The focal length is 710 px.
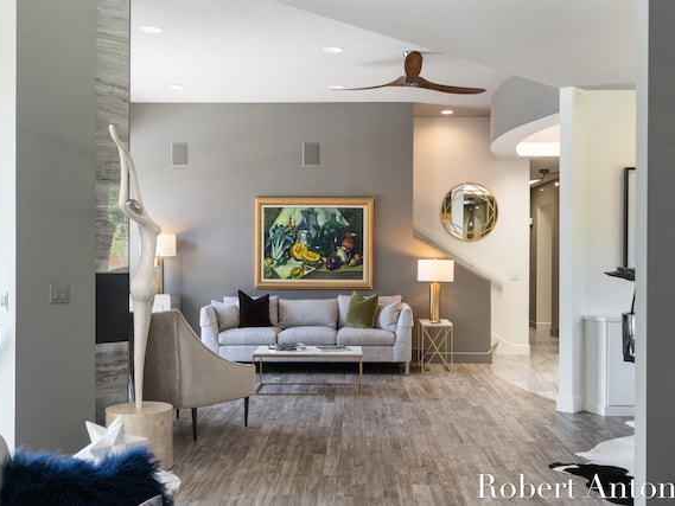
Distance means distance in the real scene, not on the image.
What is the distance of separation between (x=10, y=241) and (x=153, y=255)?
0.80 metres

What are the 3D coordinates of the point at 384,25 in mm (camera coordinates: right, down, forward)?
(291, -1396, 4353)

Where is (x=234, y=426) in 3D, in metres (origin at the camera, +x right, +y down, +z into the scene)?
(-0.79, 1.33, 5.46)

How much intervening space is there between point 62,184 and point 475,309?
5.94m

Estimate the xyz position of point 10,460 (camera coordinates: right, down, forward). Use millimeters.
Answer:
(-853, 541, 1860)

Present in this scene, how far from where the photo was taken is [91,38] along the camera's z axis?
4068 millimetres

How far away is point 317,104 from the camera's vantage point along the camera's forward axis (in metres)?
8.86

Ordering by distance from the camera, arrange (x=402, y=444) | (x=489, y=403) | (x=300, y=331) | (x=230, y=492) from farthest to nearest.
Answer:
(x=300, y=331), (x=489, y=403), (x=402, y=444), (x=230, y=492)

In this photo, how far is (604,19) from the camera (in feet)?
13.4

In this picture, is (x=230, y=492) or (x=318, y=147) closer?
(x=230, y=492)

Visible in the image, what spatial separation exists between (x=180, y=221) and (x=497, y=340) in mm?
4549

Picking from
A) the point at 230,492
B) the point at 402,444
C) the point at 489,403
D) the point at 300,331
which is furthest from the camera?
the point at 300,331

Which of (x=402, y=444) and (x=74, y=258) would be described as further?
(x=402, y=444)

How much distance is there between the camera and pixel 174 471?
4.26m

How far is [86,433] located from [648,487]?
2943 millimetres

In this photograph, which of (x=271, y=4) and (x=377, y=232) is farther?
(x=377, y=232)

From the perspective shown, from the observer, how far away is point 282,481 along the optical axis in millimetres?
4015

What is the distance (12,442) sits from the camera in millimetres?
3609

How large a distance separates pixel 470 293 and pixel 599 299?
2908 mm

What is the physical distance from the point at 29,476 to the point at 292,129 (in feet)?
24.1

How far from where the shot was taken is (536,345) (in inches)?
421

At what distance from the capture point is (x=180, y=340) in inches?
191

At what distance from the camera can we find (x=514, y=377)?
303 inches
